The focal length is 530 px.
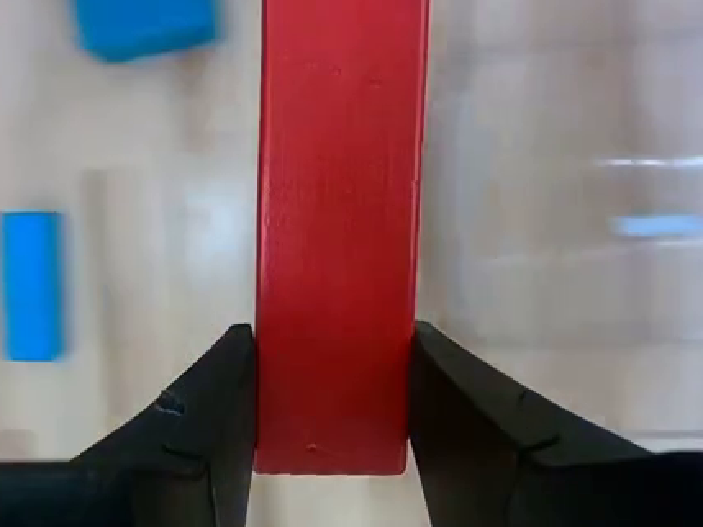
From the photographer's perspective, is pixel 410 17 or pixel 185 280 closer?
pixel 410 17

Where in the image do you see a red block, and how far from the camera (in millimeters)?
(338, 216), 94 millimeters

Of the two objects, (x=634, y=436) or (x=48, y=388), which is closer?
(x=48, y=388)

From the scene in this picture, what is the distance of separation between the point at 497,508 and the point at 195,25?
0.731 ft

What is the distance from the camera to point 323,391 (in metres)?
0.10

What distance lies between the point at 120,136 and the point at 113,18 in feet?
0.18

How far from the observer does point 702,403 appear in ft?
0.94

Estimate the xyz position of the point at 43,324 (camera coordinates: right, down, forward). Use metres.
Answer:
(-0.151, 0.030, 0.244)

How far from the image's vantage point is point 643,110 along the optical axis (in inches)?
10.60

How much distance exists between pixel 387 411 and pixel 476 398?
0.03 m

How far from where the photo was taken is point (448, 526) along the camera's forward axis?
0.09 m

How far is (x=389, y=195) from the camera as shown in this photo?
0.311ft

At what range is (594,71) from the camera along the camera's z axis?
26.6cm

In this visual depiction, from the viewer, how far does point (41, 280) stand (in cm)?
24.2

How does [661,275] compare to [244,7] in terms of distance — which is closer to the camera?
[244,7]

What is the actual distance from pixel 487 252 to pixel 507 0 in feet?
0.39

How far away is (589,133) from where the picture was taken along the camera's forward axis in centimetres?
26.8

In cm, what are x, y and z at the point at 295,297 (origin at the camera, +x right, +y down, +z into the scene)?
(-1.0, 0.6, 9.5)
